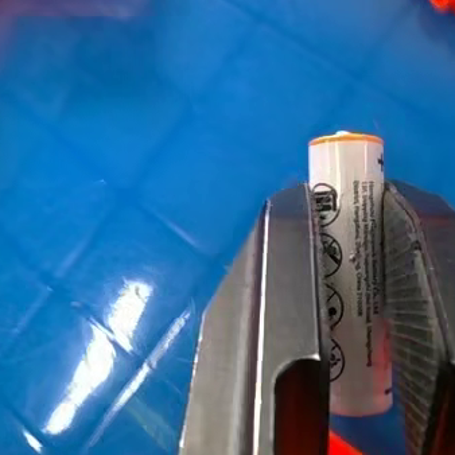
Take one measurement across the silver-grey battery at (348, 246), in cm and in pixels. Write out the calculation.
True size ≈ 5.0 cm
Edges: (344, 131), (355, 414)
Size in pixels = √((355 − 344)² + (414 − 131)²) = 283 px
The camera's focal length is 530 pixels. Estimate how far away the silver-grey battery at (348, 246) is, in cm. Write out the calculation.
Distance from the camera = focal length × true size / size in pixels = 530 × 5.0 / 283 = 9.4 cm
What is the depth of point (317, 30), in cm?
13.1
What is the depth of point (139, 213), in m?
0.126
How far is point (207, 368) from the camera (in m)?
0.062
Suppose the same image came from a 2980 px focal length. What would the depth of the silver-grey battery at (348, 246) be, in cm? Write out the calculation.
Distance from the camera = focal length × true size / size in pixels = 2980 × 5.0 / 283 = 52.7 cm
